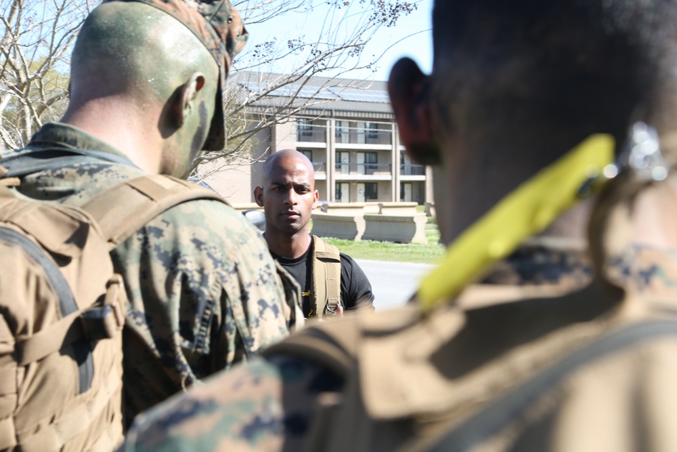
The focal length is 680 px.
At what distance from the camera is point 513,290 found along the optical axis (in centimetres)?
100

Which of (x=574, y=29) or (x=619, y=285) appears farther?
(x=574, y=29)

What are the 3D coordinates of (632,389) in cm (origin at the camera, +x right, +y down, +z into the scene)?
(34, 19, 79)

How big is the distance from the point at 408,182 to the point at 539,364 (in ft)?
200

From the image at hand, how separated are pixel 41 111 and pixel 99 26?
7.53 metres

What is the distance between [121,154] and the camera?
2.39 m

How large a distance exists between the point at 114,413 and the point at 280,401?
3.74 ft

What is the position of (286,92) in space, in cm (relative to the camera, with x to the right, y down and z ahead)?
(-81, -207, 1055)

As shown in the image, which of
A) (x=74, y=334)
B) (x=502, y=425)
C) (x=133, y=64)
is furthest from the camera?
(x=133, y=64)

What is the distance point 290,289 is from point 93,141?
86 centimetres

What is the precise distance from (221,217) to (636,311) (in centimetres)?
152

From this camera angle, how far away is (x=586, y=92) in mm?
1018

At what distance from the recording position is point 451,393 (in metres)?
0.86

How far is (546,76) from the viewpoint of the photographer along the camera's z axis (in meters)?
1.05

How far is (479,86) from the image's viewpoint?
3.72 feet

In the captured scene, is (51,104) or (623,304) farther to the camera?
(51,104)

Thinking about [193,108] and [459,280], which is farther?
[193,108]

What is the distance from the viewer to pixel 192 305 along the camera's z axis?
81.0 inches

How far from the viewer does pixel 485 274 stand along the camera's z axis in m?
1.07

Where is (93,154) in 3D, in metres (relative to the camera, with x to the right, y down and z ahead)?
(-0.83, -0.24, 2.30)

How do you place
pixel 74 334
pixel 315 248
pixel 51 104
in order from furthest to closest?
pixel 51 104
pixel 315 248
pixel 74 334

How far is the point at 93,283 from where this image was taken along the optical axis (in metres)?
1.86

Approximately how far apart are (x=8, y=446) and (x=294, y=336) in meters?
1.05
